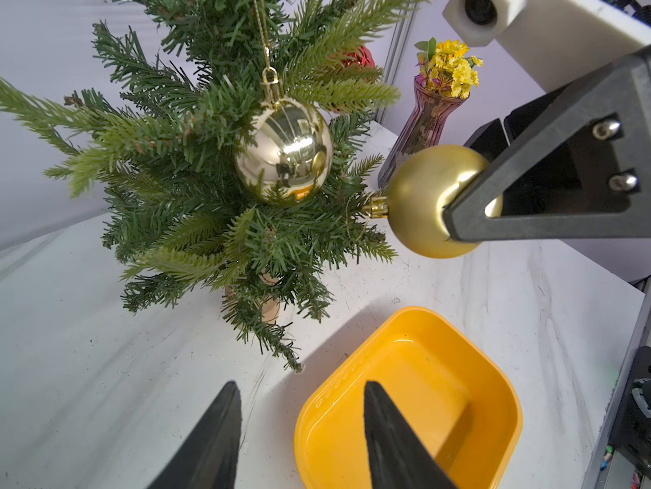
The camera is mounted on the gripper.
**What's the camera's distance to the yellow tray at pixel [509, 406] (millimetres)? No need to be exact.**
320

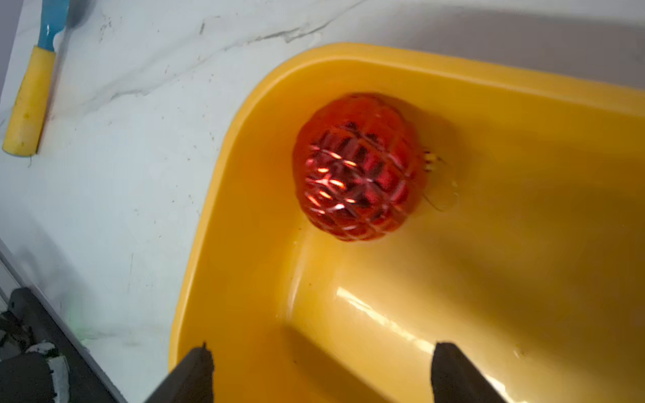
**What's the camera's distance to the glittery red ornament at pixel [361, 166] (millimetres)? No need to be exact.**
132

